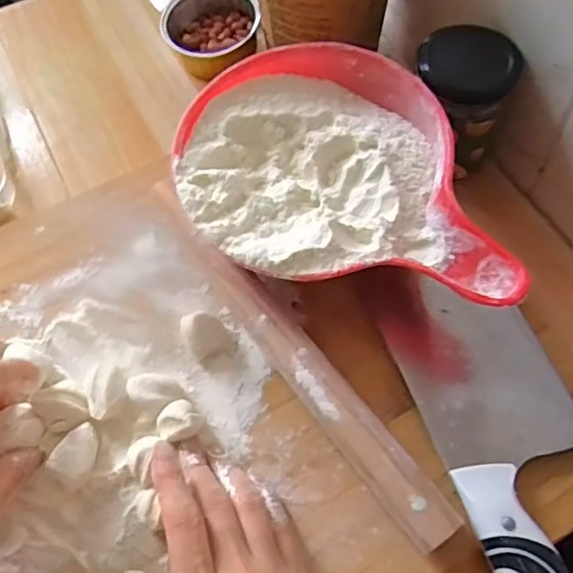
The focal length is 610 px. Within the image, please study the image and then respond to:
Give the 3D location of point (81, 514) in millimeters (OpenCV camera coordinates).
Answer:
(-112, 125, 332)

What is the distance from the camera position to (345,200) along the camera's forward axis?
1.235 ft

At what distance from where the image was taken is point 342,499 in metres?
0.33

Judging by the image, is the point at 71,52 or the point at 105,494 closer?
the point at 105,494

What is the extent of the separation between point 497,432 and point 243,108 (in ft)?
0.82

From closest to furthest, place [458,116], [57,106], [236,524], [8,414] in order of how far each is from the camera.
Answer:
[236,524], [8,414], [458,116], [57,106]

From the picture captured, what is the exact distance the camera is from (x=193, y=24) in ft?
1.72

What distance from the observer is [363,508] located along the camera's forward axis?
12.92 inches

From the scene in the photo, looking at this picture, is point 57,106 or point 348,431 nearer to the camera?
point 348,431

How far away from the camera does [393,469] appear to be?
1.027 ft

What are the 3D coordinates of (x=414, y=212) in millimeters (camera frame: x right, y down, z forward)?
(76, -44, 363)

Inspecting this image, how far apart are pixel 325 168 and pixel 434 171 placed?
0.07 m

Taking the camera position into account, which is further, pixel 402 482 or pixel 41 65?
pixel 41 65

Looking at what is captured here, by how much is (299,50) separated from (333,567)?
313 millimetres

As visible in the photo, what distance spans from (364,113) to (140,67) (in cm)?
22.7

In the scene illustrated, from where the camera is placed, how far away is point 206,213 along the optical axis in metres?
0.35

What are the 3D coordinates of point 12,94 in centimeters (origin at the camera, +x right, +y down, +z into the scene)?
(-23.0, -16.1, 50.9)

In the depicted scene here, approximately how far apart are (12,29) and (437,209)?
16.84 inches

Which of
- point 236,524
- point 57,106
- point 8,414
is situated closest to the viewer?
point 236,524

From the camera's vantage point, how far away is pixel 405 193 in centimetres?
36.6

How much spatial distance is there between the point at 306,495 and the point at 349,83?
0.27 m

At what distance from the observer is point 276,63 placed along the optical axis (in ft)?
1.32

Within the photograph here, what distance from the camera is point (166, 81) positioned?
51.4 centimetres
